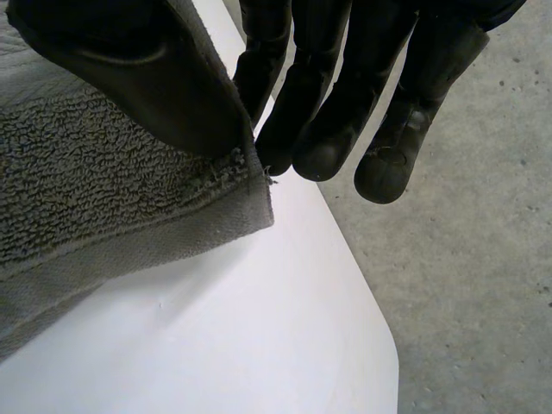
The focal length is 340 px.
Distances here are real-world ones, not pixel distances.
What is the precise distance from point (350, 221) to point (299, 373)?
0.285 metres

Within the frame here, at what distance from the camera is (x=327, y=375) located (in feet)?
0.980

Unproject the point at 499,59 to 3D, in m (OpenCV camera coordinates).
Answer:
(0.269, -0.171, 0.399)

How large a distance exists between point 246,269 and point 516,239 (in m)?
0.374

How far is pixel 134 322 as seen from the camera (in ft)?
0.550

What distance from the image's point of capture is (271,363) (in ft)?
0.788

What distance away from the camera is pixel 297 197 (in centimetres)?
43.3

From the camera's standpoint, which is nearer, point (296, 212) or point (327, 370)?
point (327, 370)

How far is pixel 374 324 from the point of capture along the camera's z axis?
47.0 centimetres

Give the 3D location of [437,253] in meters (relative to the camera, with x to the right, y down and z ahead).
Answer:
(0.231, 0.069, 0.474)

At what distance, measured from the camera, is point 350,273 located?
0.475 m

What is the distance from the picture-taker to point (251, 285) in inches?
10.44

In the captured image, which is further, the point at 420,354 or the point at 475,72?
the point at 420,354

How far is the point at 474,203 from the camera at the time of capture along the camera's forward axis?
1.451 feet

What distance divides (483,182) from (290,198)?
25.1cm

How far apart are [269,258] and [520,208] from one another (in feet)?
1.116

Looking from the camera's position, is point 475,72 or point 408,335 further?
point 408,335

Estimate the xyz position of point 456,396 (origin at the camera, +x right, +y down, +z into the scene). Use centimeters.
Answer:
(27.9, 29.2, 51.1)

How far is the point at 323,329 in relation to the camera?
1.095ft

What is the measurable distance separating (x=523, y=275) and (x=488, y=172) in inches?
5.72

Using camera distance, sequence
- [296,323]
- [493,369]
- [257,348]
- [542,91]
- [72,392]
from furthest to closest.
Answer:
1. [493,369]
2. [542,91]
3. [296,323]
4. [257,348]
5. [72,392]

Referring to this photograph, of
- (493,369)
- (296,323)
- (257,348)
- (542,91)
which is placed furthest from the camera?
(493,369)

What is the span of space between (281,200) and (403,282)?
24.7 centimetres
